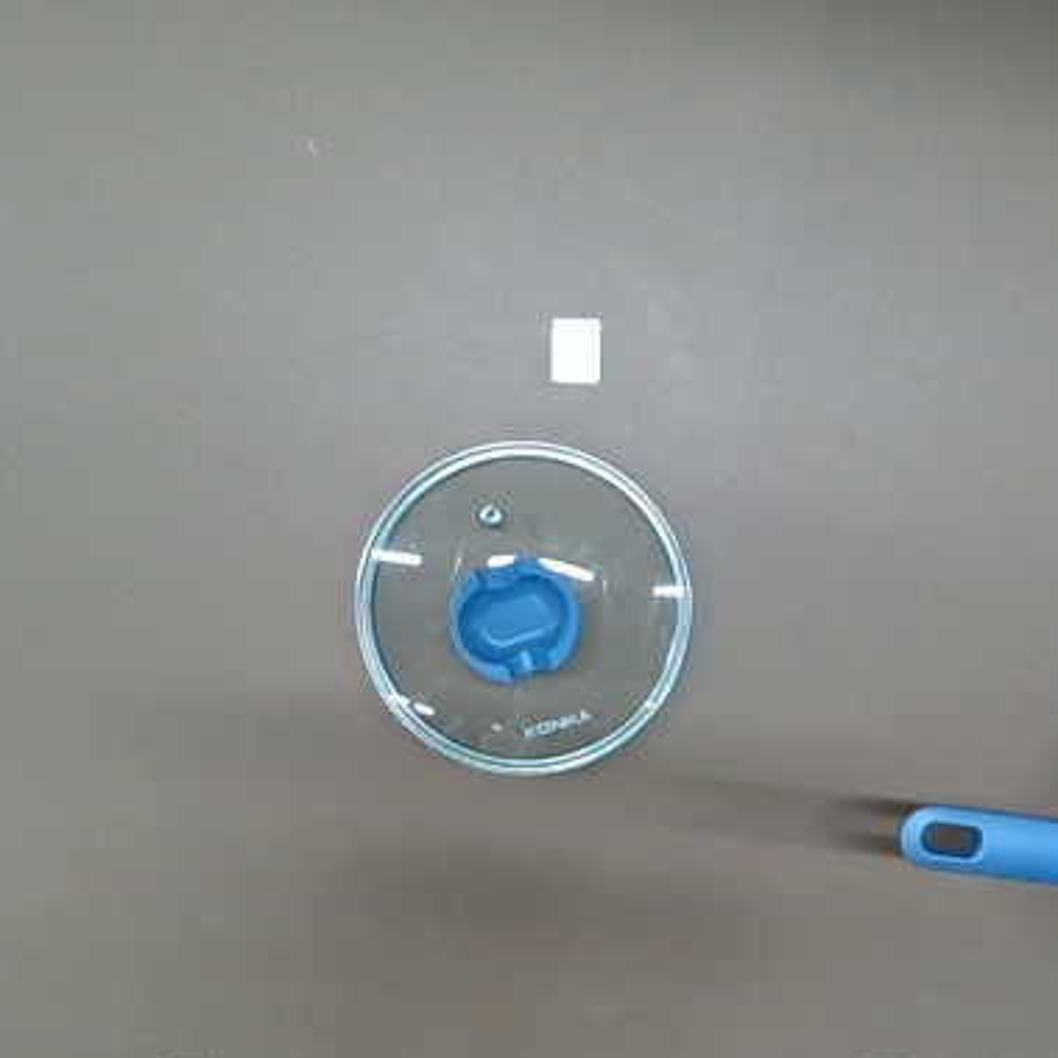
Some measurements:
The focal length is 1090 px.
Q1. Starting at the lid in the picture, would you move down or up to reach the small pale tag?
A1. up

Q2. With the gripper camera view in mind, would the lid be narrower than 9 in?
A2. Yes

